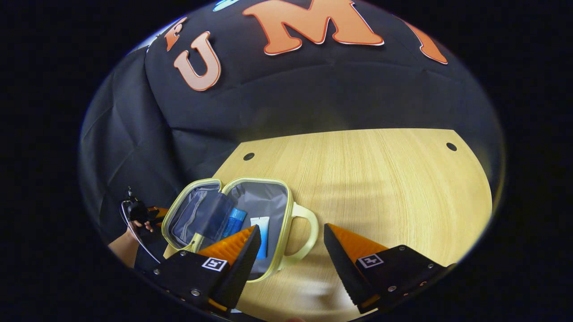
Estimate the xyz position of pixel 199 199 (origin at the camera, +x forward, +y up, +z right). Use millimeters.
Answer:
(411, -132, -302)

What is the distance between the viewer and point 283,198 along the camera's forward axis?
362mm

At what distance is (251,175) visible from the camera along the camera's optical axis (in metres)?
0.50

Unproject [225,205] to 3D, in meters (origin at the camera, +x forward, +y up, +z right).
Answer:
(0.349, -0.125, -0.169)

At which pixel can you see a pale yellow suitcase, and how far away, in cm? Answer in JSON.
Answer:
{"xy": [268, 181], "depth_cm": 35.5}

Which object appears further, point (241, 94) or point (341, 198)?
point (241, 94)

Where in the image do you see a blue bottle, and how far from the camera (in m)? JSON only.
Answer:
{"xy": [235, 219], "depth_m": 0.335}

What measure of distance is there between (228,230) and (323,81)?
0.55 m

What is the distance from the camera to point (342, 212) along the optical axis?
29.8 centimetres

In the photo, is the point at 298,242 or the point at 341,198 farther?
the point at 341,198

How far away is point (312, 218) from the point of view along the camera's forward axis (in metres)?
0.26

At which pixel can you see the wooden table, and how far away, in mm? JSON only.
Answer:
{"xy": [380, 179], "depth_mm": 329}

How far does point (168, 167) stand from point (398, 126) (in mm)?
1149

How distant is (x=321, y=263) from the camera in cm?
21.7

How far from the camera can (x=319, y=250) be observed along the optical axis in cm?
24.3

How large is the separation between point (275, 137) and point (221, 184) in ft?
1.17

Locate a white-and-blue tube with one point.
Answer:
[261,226]

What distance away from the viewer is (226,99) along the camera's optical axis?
19.04 inches

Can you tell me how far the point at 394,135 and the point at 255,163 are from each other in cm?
56.1

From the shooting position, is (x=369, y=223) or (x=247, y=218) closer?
(x=369, y=223)

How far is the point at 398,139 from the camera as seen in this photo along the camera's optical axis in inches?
16.24
